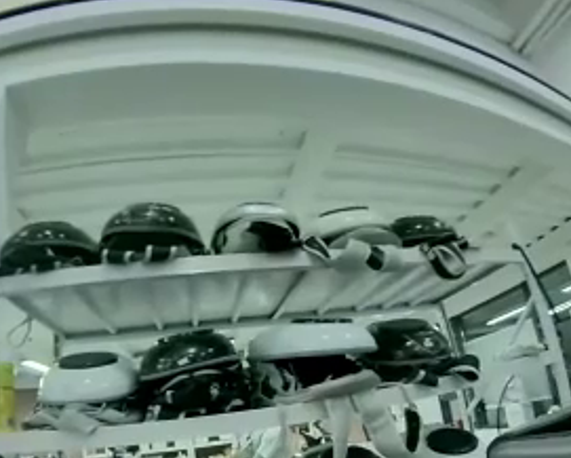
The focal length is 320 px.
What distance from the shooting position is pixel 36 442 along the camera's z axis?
47.9 cm

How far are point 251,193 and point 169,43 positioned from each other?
122.6cm

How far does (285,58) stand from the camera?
1.333m

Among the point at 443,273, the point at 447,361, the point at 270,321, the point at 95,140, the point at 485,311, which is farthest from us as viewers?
the point at 485,311

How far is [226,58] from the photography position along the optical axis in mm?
1243

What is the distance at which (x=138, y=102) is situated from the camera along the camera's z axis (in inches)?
49.64

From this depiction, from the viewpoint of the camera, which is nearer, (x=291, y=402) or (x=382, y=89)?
(x=291, y=402)

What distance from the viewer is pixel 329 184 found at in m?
2.426

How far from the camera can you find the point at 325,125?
1.842m

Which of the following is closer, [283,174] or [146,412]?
[146,412]

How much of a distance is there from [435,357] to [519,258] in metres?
0.720

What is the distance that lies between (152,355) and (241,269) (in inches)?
13.18

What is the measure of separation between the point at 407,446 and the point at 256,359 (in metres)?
0.487

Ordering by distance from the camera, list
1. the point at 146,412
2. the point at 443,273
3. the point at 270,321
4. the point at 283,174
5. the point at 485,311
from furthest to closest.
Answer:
the point at 485,311, the point at 283,174, the point at 270,321, the point at 443,273, the point at 146,412

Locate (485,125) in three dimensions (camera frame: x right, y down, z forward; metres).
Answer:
(1.122, -0.631, 1.759)

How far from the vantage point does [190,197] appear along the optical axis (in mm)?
2222

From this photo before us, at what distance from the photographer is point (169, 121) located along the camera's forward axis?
5.494ft

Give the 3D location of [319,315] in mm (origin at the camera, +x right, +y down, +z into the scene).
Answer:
(167, 401, 1481)

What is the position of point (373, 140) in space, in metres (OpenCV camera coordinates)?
(0.561, -0.575, 2.112)

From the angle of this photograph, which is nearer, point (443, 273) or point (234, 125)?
point (443, 273)

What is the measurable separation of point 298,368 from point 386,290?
74.7 cm

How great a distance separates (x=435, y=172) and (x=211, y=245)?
6.755 ft

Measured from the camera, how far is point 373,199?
2679 millimetres
